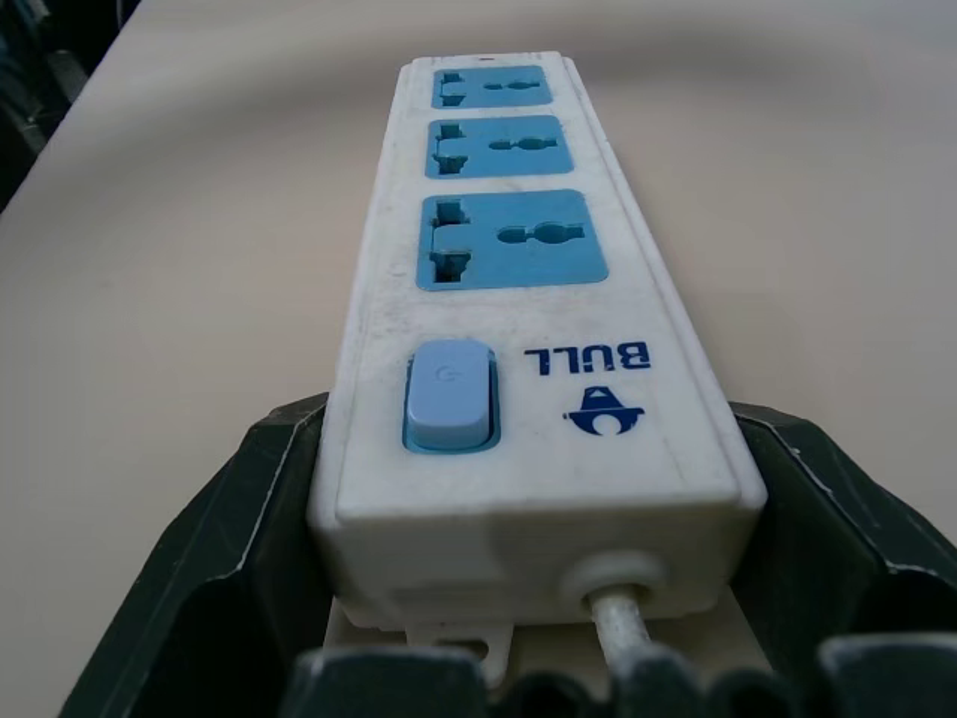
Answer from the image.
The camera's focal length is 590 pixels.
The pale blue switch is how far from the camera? 7.8 centimetres
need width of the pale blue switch 1.0 centimetres
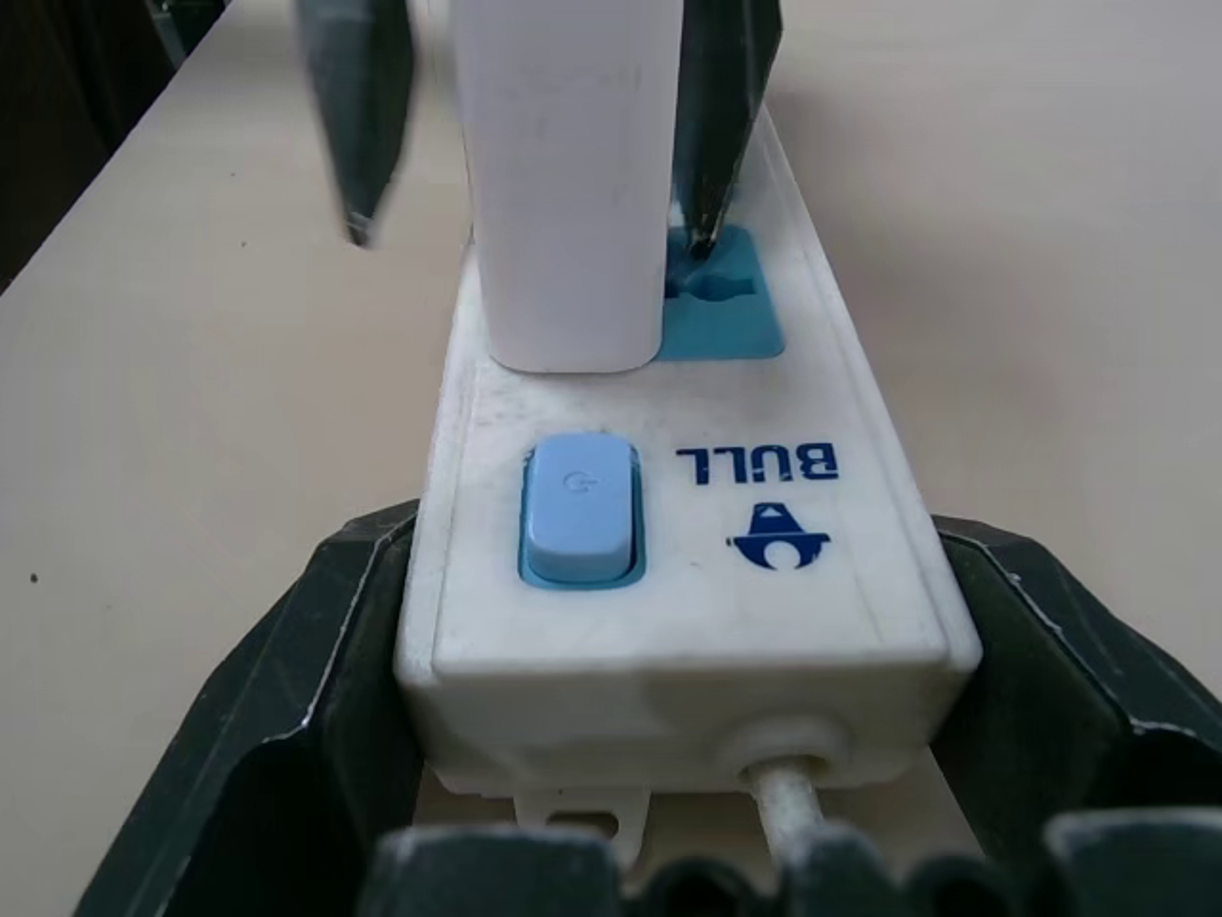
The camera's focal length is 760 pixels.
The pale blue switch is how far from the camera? 8.0 centimetres
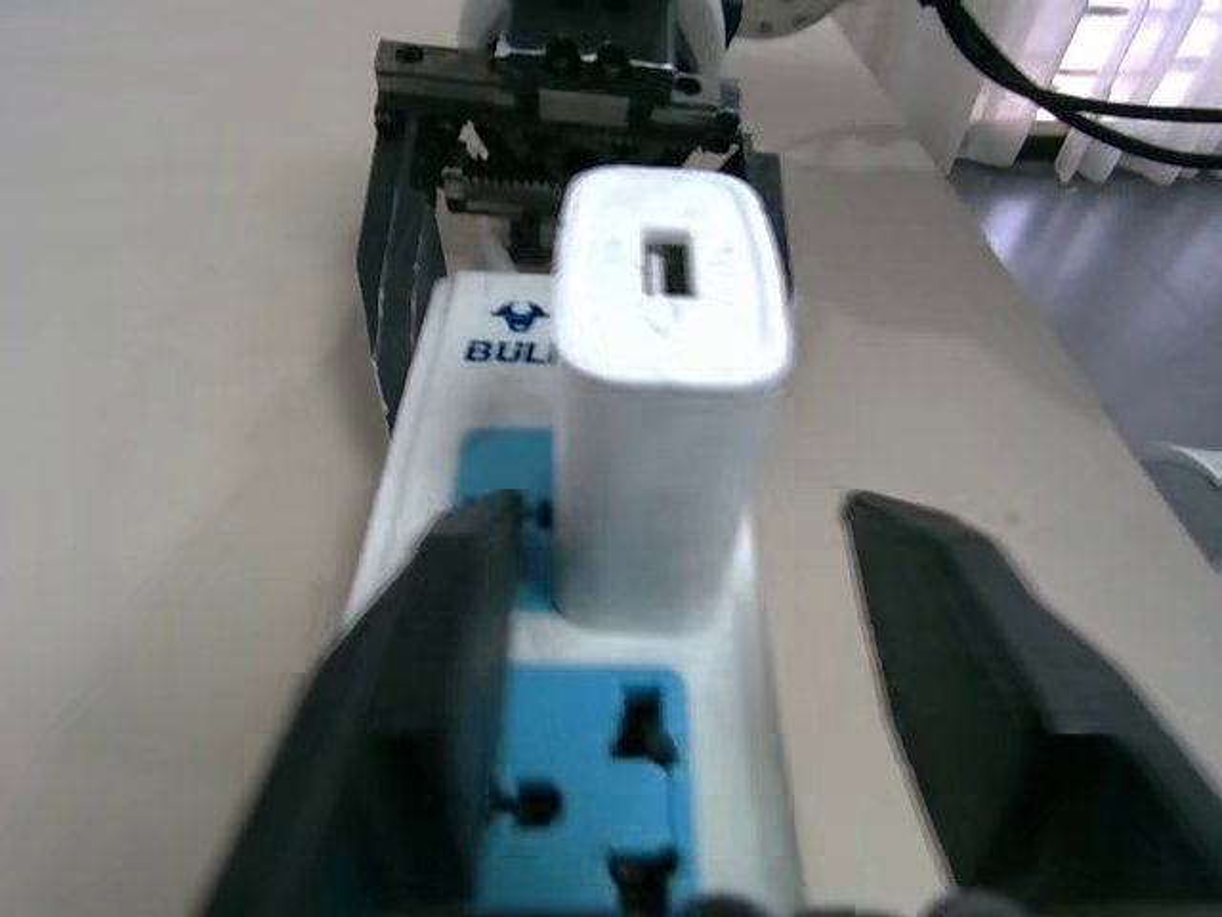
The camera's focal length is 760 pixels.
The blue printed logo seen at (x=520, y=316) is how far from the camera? 15.0 centimetres
